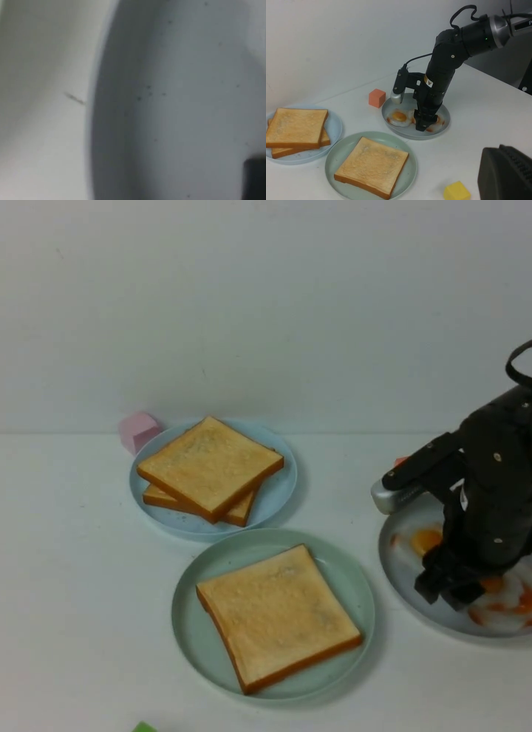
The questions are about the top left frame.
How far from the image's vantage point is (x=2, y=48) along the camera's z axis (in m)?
0.10

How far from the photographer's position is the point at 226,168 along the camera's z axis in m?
0.11

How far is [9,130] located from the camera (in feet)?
0.36

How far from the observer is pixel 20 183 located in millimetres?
115

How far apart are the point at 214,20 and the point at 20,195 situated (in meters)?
0.07

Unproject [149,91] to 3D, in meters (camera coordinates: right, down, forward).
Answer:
(0.004, -0.002, 0.105)

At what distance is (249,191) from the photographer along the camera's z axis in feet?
0.31

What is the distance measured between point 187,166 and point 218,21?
40mm

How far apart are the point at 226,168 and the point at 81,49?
5.1 cm

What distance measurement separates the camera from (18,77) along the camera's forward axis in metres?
0.11

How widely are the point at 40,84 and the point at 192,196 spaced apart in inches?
1.99

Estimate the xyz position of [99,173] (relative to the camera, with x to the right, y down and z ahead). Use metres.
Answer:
(-0.008, 0.019, 0.108)

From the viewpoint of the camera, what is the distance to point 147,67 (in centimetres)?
10.3

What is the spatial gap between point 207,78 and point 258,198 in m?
0.03

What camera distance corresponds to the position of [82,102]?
4.33 inches

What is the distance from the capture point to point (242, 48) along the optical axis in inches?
4.07

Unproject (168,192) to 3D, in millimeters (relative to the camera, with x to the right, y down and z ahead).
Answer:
(10, 25, 113)
